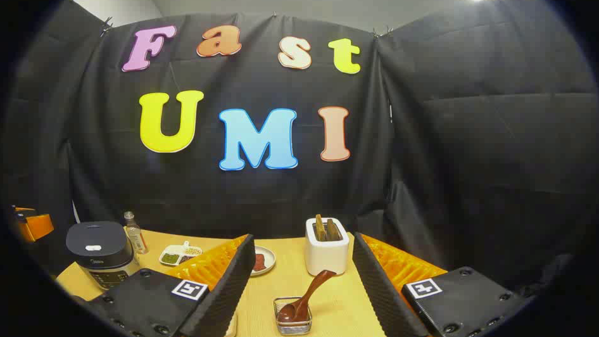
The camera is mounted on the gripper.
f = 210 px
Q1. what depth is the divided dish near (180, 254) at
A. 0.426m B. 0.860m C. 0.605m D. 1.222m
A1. C. 0.605m

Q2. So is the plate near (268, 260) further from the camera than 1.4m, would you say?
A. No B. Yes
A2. A. No

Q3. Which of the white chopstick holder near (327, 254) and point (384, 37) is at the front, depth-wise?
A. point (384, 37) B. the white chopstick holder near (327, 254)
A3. B. the white chopstick holder near (327, 254)

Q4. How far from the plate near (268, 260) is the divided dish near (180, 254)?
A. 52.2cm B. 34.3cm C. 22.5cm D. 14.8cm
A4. B. 34.3cm

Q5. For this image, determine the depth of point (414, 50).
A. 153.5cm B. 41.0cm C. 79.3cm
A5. C. 79.3cm

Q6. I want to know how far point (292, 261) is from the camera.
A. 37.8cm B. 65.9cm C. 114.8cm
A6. B. 65.9cm

